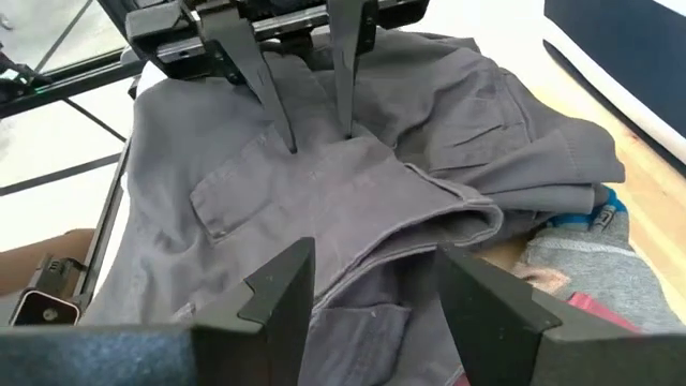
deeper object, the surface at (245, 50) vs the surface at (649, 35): the surface at (649, 35)
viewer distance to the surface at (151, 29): 19.5 cm
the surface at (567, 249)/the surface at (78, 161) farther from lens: the surface at (78, 161)
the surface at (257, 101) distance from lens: 21.8 cm
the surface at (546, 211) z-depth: 20.5 cm
